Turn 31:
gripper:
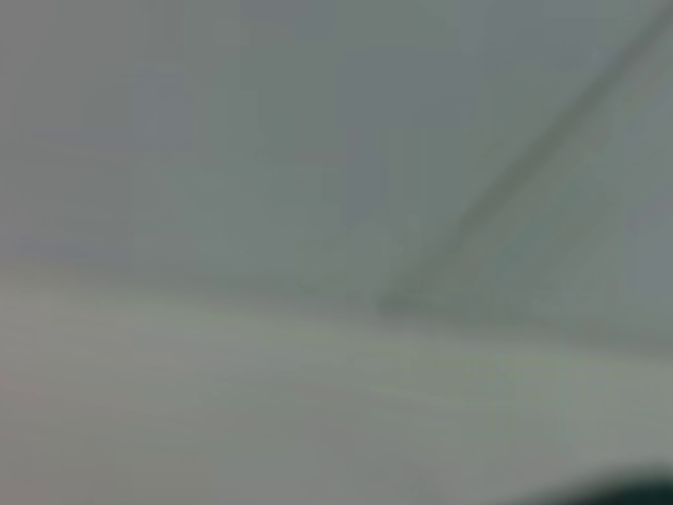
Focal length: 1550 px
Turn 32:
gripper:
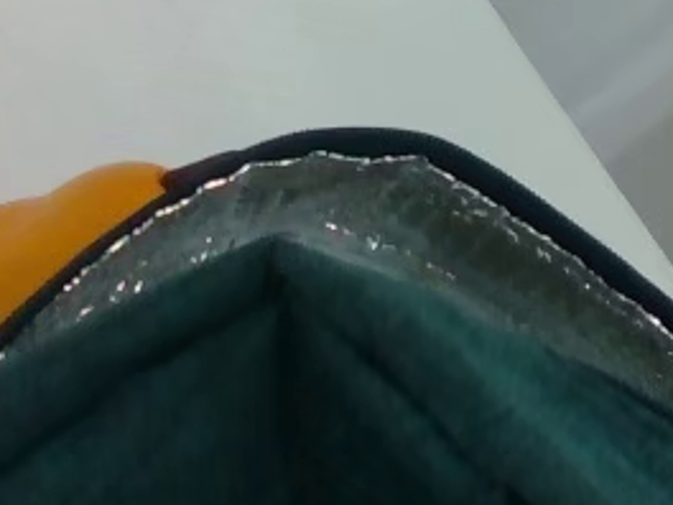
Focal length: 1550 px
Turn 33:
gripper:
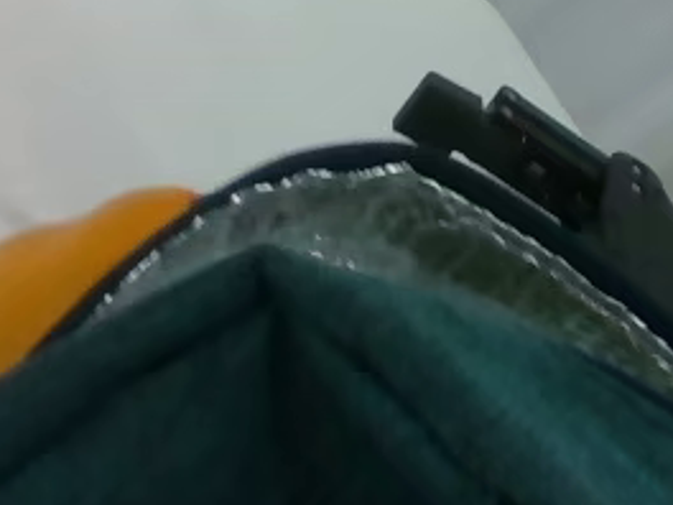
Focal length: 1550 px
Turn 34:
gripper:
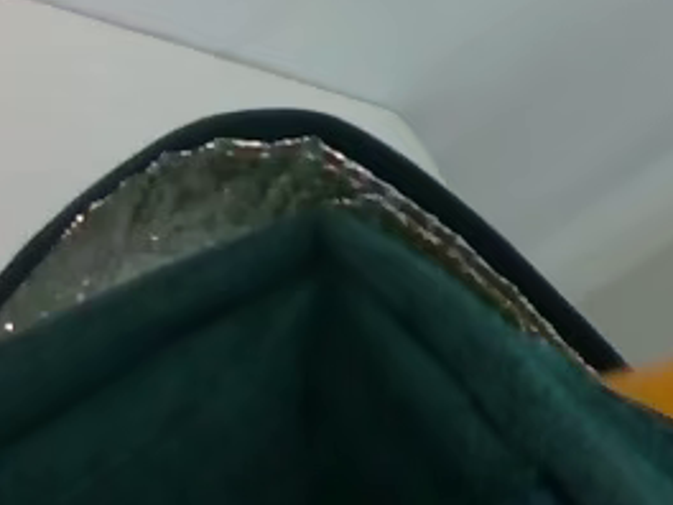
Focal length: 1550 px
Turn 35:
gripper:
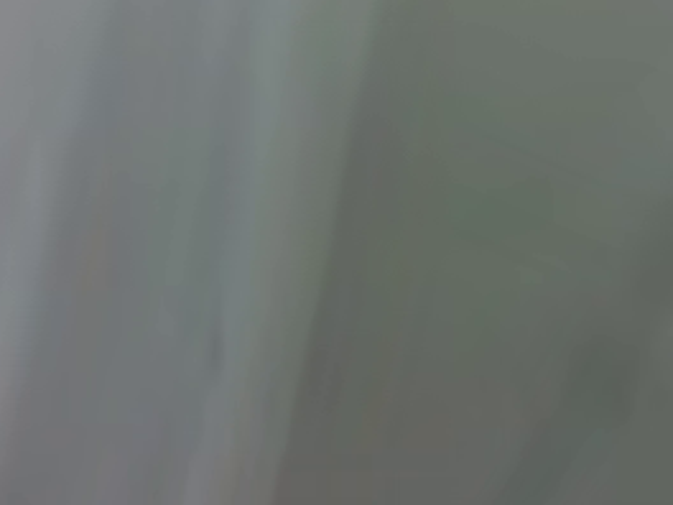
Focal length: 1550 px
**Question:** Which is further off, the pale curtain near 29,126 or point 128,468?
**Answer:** Point 128,468

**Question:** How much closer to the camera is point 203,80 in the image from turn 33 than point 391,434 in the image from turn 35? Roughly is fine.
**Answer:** 121 centimeters

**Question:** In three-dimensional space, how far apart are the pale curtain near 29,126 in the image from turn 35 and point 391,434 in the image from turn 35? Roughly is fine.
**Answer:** 93 centimeters

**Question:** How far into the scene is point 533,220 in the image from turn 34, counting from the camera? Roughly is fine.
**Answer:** 131 centimeters

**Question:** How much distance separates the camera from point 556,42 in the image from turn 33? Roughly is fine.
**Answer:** 106 centimeters

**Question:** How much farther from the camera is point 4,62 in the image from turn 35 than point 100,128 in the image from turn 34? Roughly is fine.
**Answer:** 31 centimeters

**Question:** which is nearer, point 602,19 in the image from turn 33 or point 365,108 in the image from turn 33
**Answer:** Point 365,108 in the image from turn 33

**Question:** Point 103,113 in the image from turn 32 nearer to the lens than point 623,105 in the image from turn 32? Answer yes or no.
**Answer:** Yes

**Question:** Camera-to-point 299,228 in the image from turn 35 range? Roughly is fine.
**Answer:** 165 centimeters

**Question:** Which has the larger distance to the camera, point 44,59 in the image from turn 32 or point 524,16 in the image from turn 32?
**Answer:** Point 524,16 in the image from turn 32

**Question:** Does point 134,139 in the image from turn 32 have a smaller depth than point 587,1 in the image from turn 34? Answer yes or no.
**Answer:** Yes

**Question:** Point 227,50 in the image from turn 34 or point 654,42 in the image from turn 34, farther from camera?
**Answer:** Point 654,42 in the image from turn 34

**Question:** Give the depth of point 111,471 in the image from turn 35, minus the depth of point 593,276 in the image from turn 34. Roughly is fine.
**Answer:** -44 centimeters

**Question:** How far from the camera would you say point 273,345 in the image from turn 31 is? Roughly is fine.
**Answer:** 54 centimeters

